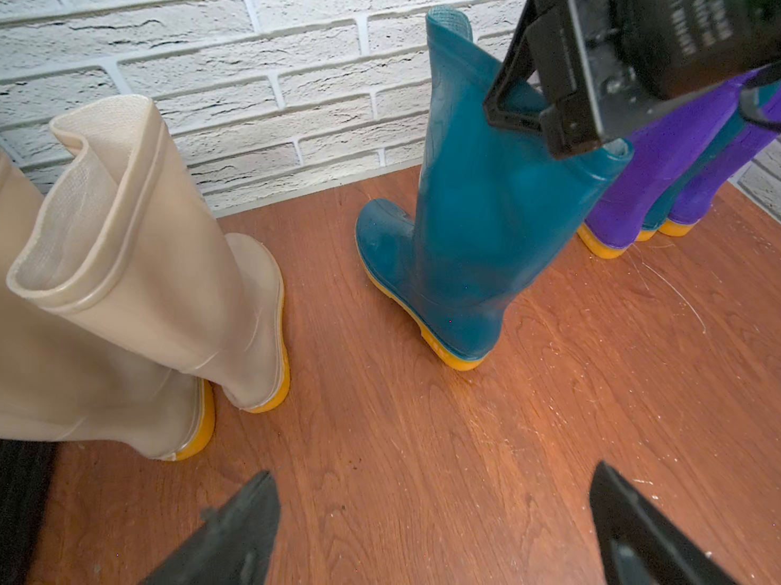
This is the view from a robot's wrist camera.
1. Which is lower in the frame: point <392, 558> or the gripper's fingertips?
In the frame, point <392, 558> appears lower than the gripper's fingertips.
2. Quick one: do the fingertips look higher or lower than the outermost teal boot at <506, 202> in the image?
In the image, the fingertips appear lower than the outermost teal boot at <506, 202>.
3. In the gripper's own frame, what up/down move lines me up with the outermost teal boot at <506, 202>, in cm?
The gripper should go 2.2 cm up.
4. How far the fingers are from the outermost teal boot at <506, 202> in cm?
Distance is 17.9 cm.
